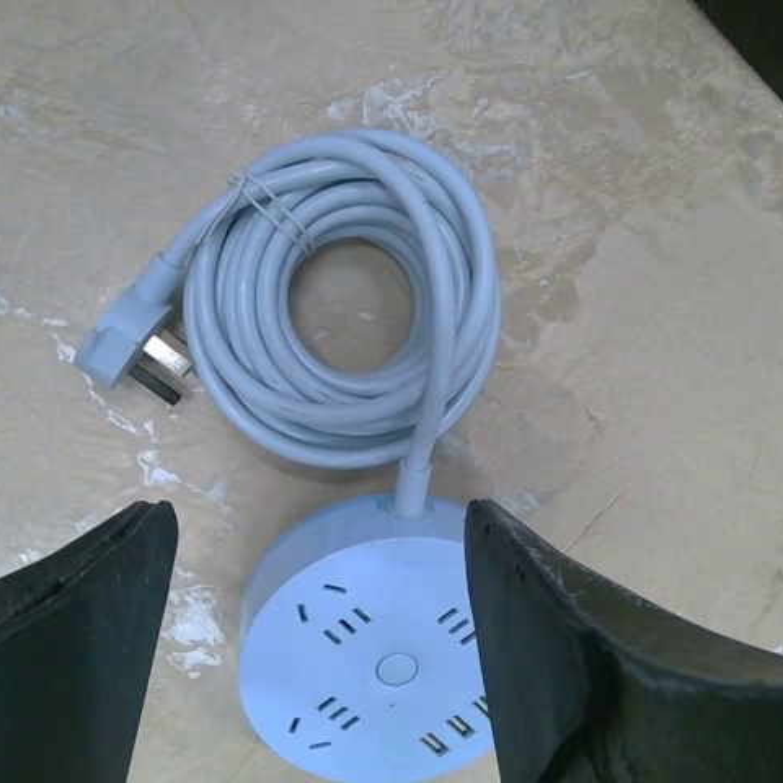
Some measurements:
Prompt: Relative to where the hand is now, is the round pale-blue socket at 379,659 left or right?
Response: right

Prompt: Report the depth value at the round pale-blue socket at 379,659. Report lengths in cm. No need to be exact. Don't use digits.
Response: twenty-four centimetres

